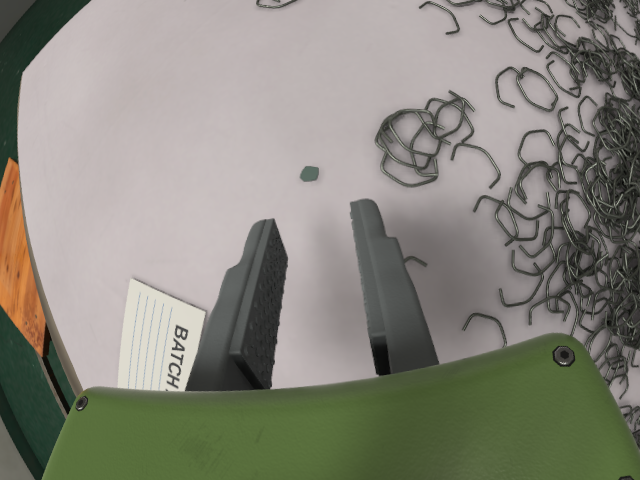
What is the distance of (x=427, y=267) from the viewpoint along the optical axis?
200 mm

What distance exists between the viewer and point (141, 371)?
0.222 m

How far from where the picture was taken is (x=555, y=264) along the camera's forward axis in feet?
0.615

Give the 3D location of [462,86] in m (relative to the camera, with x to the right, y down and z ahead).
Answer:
(0.107, -0.115, 0.199)

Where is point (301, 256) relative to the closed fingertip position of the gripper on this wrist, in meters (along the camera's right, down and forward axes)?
(-0.011, 0.022, 0.064)

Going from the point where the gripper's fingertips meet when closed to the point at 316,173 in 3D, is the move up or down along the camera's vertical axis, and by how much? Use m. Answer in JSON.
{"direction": "up", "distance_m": 0.034}

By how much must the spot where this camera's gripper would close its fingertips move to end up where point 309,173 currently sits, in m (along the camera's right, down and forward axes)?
(-0.006, -0.034, 0.063)

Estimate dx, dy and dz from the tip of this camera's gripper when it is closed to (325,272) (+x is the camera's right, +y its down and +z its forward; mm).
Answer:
(5, 32, 62)

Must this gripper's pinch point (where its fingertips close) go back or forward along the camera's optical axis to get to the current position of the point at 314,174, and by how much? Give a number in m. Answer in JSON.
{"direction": "forward", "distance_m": 0.063}

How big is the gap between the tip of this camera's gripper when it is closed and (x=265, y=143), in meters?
0.099

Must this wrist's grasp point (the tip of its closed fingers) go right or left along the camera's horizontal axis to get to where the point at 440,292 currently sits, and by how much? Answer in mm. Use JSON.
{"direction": "right", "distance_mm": 82}

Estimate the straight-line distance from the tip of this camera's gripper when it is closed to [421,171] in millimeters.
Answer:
97

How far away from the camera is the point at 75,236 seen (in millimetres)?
237

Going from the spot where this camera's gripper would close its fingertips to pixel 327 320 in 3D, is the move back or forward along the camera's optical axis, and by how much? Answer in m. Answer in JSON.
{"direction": "forward", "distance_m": 0.061}

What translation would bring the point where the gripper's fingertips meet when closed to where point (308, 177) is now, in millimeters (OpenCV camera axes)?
(-7, -32, 63)

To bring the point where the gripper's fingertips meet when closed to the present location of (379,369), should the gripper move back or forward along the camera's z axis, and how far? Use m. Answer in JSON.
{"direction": "back", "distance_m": 0.070}

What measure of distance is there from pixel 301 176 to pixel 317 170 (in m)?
0.012

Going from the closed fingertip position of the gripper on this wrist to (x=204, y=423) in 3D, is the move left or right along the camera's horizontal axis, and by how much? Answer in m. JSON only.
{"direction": "left", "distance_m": 0.018}
